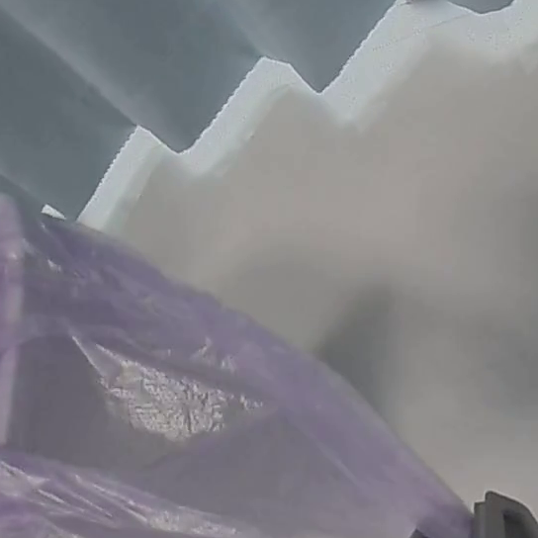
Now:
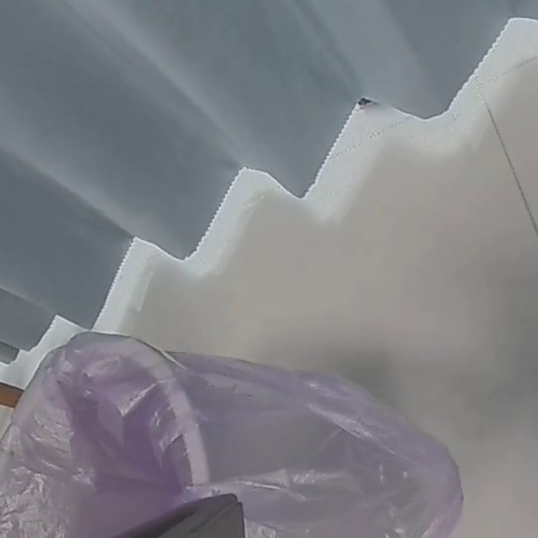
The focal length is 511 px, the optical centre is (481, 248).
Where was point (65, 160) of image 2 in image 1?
[57, 19]
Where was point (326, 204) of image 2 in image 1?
[350, 104]
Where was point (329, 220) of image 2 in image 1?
[351, 123]
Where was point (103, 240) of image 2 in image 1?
[100, 124]
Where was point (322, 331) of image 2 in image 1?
[319, 251]
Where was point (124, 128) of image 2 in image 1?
out of view
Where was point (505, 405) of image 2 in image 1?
[529, 378]
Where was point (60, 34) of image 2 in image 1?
out of view
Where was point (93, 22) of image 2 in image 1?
out of view
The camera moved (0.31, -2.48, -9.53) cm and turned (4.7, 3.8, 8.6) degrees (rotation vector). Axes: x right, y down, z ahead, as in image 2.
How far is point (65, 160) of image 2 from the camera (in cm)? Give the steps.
Match in image 1: (57, 19)
Lens distortion: too large to triangulate
Depth ≈ 43.2 cm
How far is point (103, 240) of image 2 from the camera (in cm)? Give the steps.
Match in image 1: (100, 124)
Lens distortion: too large to triangulate
Depth ≈ 60.2 cm
